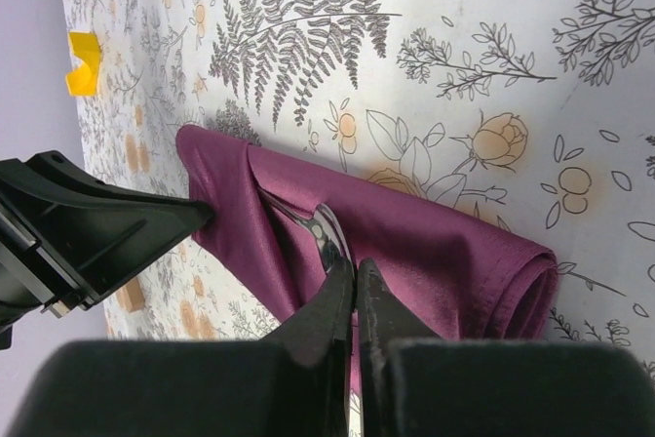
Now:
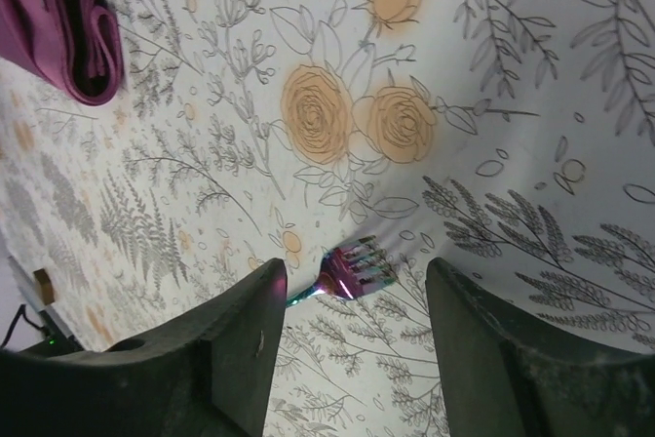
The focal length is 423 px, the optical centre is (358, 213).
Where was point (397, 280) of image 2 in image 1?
out of view
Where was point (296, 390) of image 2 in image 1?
out of view
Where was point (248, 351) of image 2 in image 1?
on the gripper
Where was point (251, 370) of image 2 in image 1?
on the gripper
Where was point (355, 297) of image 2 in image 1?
out of view
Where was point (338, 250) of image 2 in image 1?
out of view
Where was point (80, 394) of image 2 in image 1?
on the gripper
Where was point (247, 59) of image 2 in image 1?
out of view
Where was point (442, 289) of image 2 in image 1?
on the gripper
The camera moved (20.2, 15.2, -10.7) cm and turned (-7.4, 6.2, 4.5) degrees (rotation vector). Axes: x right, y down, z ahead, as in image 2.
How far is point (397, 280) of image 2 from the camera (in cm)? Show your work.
Match in image 1: out of view, so can't triangulate
Depth ≈ 16.6 cm
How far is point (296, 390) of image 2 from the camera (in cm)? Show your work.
Match in image 1: out of view, so can't triangulate
Depth ≈ 24.9 cm
